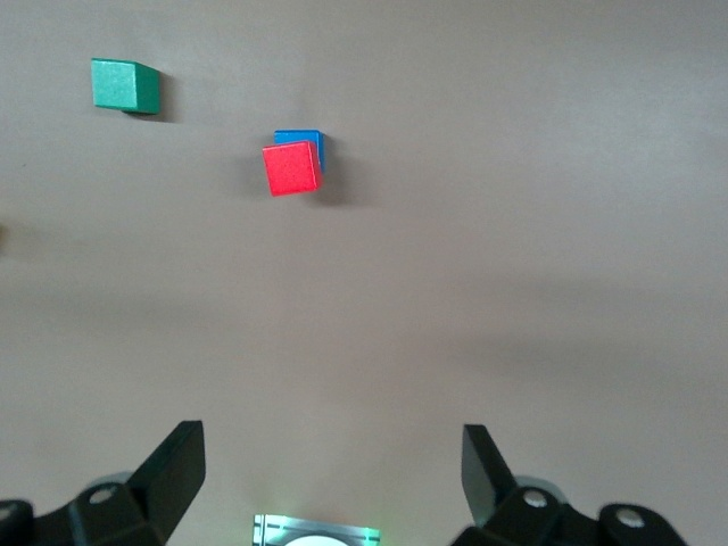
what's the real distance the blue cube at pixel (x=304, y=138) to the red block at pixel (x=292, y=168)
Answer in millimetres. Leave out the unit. 60
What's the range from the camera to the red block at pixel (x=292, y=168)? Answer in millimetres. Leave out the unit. 445
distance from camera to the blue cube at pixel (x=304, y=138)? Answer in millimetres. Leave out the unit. 486
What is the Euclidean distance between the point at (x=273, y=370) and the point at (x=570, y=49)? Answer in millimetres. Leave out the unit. 541
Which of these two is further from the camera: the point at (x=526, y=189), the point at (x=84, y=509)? point at (x=526, y=189)
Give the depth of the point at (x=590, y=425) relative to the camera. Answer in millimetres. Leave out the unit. 614
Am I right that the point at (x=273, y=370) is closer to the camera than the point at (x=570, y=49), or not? nope
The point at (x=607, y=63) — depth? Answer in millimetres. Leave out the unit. 499
